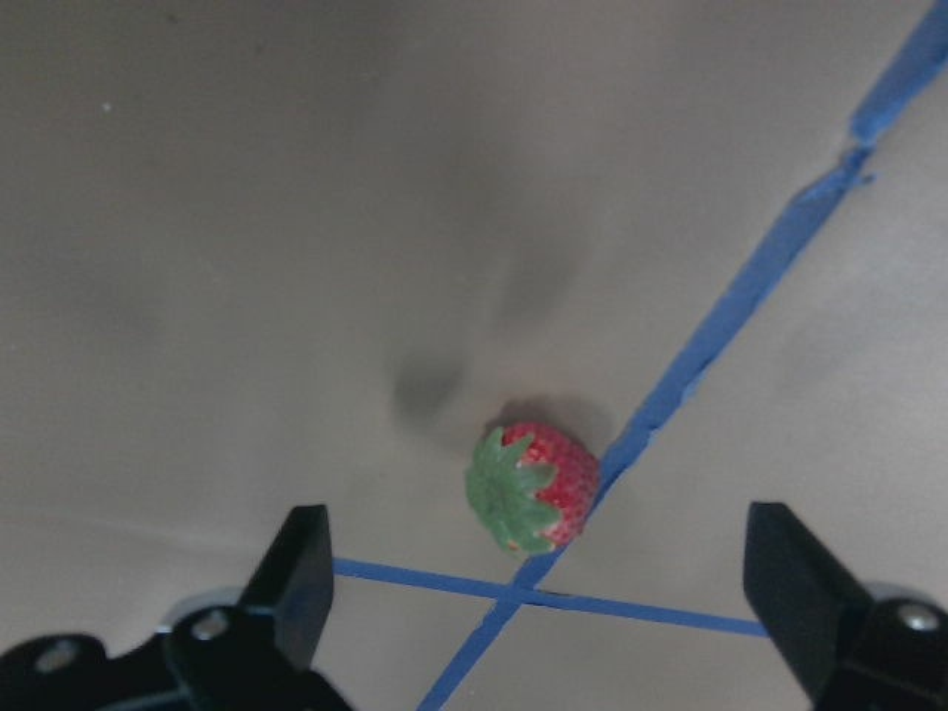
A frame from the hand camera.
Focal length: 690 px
Operator: How far left/right must the TCP travel to sit in line with the strawberry?
Robot: My estimate is 0.1 centimeters left.
Operator: vertical gripper-frame offset to the strawberry?
Robot: Shift 1.0 centimeters up to line up.
Operator: I want to know how far the strawberry is from the camera.
Robot: The camera is 15.9 centimeters from the strawberry.
